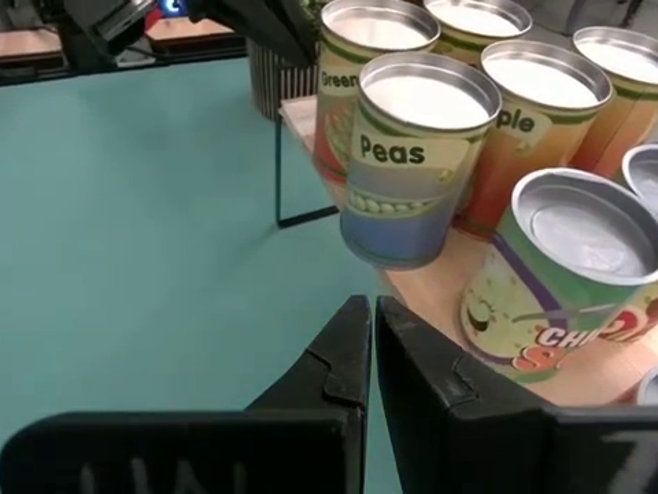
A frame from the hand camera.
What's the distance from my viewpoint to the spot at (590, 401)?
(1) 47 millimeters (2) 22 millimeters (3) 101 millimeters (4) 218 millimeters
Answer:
(4)
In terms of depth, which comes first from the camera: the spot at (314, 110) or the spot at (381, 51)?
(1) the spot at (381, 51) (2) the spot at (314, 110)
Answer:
(1)
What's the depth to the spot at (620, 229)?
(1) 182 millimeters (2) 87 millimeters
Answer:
(1)
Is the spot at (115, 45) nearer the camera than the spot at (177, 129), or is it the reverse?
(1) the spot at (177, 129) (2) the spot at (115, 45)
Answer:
(2)
